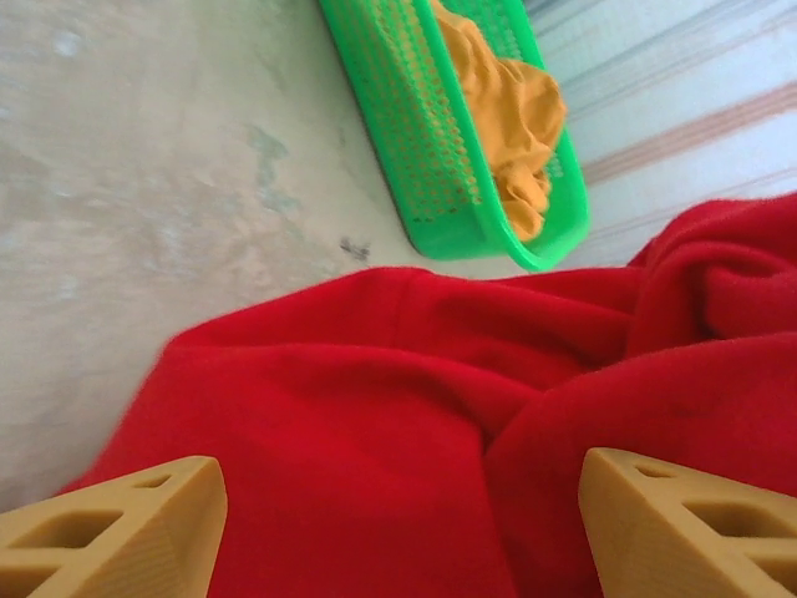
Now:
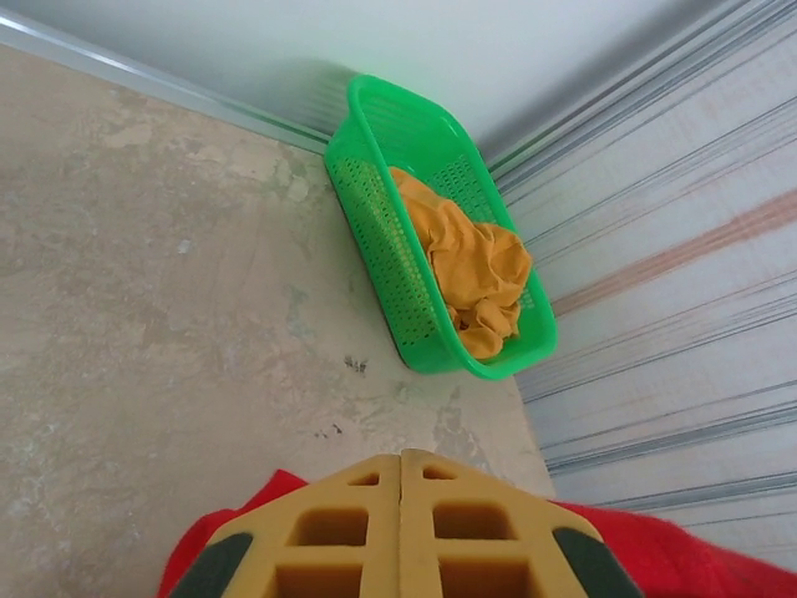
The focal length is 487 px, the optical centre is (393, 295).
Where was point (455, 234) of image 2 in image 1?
[477, 70]
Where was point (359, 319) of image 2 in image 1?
[355, 185]
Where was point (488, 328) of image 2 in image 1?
[524, 201]
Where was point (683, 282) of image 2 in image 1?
[743, 149]
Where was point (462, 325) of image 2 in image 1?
hidden
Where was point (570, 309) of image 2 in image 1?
[594, 181]
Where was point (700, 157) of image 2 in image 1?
out of view
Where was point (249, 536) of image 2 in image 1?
on the gripper
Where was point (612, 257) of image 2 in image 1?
[655, 115]
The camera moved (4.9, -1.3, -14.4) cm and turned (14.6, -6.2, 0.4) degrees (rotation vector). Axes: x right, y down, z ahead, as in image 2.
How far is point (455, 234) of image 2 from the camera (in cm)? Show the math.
In image 1: (477, 70)
Lens distortion: small
Corrected for the turn = (477, 70) rotated by (-14.6, 6.2, -0.4) degrees = (523, 203)
Parallax in x = 523 − 455 = 68 px
Pixels from centre = 523 − 393 = 130 px
Depth = (focal length × move right − pixels from centre × move ahead) / parallax = (487 × 4.9 − 130 × (-14.4)) / 68 = (2386.3 − (-1872)) / 68 = 4258.3 / 68 = 62.6 cm
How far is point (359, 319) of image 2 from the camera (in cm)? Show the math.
In image 1: (355, 185)
Lens distortion: small
Corrected for the turn = (355, 185) rotated by (-14.6, 6.2, -0.4) degrees = (408, 311)
Parallax in x = 408 − 359 = 49 px
Pixels from centre = 408 − 393 = 15 px
Depth = (focal length × move right − pixels from centre × move ahead) / parallax = (487 × 4.9 − 15 × (-14.4)) / 49 = (2386.3 − (-216)) / 49 = 2602.3 / 49 = 53.1 cm
